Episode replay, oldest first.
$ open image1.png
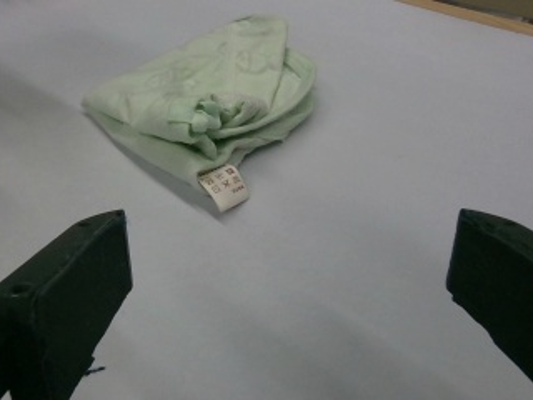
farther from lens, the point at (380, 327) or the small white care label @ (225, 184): The small white care label @ (225, 184).
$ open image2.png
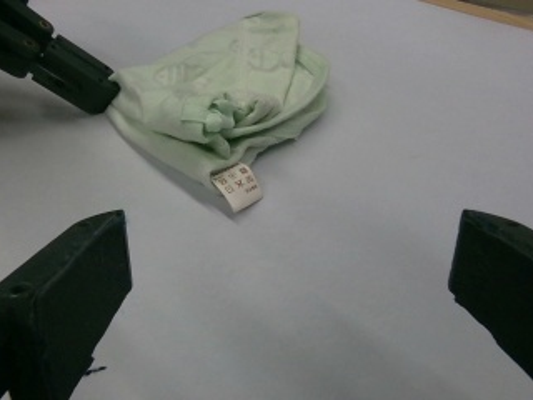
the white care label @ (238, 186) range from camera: 16.8 centimeters.
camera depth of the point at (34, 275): 6.1 centimeters.
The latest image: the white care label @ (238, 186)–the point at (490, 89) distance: 19.0 centimeters.
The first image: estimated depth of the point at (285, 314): 13.5 centimeters.
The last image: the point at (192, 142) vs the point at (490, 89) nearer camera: The point at (192, 142).
